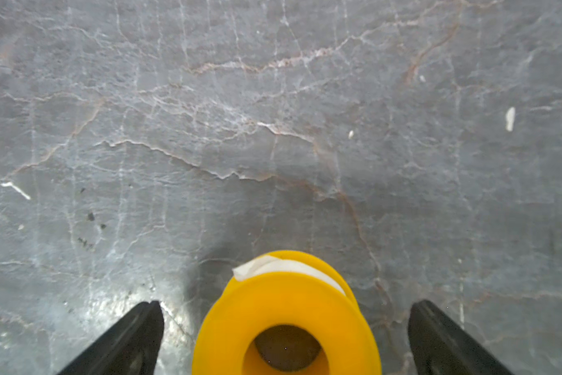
Question: What left/right and up/down correction puts the yellow-topped spool at <272, 300> dead ahead of the jaws (centimetres)? Return JSON. Use signs: + is right and up.
Answer: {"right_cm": -0.4, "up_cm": 1.3}

